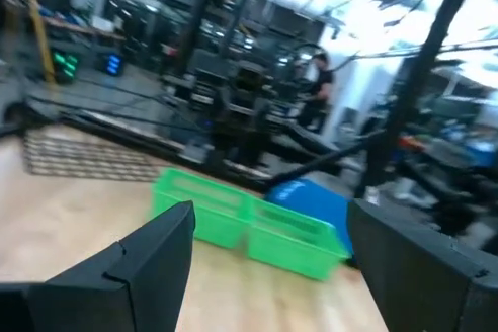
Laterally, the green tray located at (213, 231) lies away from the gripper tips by 5 cm left.
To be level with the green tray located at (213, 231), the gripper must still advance 32 cm.
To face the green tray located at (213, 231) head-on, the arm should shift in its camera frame down.
